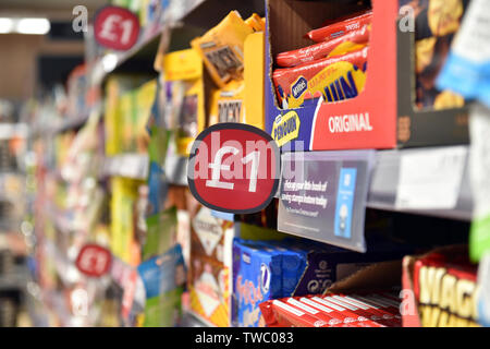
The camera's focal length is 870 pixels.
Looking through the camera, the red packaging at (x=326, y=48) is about 111.6 cm away.
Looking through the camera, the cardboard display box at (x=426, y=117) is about 89.2 cm away.
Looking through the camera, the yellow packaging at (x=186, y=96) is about 161.4 cm away.
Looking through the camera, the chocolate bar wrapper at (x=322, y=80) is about 108.9 cm away.
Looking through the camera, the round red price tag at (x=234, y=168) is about 109.3 cm away.
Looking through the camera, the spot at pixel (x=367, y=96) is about 97.9 cm away.
